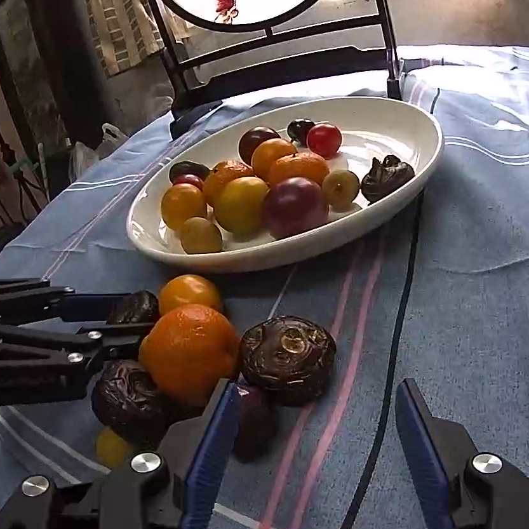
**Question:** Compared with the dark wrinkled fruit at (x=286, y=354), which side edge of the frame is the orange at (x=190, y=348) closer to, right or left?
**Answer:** left

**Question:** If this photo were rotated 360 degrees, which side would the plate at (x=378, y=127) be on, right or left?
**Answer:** right

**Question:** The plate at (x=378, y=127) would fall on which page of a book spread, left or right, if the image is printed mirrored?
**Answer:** left

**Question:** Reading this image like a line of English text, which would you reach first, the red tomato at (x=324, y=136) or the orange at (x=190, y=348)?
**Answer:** the orange

